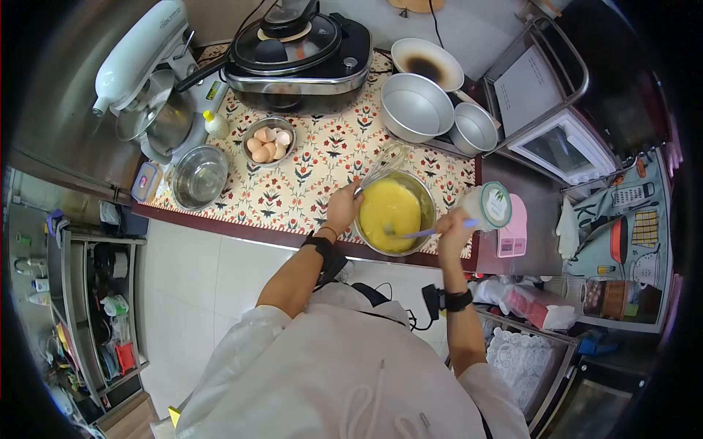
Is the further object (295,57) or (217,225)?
(217,225)

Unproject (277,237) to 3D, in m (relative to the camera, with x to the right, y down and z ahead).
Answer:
(-0.182, 0.049, 0.577)

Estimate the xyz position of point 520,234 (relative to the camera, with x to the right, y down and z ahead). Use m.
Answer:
(0.616, 0.055, 0.619)

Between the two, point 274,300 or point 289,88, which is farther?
point 289,88

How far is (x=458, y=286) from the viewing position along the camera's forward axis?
0.354 m

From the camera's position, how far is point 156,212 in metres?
0.529

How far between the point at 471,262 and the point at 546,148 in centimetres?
62.7

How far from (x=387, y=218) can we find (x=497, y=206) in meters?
0.308

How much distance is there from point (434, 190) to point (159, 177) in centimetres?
87.2

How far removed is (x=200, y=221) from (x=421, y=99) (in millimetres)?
760

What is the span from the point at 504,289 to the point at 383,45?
4.518 ft

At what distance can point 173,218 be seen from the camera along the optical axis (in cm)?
53.7

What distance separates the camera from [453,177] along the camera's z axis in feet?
2.094

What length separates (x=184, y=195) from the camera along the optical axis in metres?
0.511

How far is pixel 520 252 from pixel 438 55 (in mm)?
768

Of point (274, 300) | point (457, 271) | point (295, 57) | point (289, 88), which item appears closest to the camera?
point (274, 300)

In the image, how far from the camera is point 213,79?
0.544 meters

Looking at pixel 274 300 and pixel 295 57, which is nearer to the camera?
pixel 274 300

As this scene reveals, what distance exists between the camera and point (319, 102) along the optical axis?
609 mm

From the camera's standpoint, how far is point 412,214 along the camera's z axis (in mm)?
588

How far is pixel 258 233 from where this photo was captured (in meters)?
0.570

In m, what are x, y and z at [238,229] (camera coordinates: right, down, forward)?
(-0.292, 0.028, 0.562)

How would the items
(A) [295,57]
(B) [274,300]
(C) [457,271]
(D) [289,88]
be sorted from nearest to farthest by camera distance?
1. (B) [274,300]
2. (C) [457,271]
3. (A) [295,57]
4. (D) [289,88]
